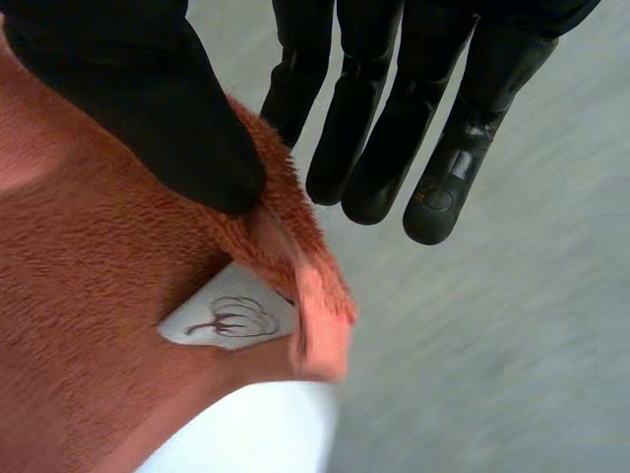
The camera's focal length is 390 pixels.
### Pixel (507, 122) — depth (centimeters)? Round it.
51 cm.

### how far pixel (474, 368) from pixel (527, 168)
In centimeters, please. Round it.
30 cm.

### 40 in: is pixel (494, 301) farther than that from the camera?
No.

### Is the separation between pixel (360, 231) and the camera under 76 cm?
Yes.

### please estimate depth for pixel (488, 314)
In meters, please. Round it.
0.56 m.

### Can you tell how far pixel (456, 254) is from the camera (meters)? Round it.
0.56 m.

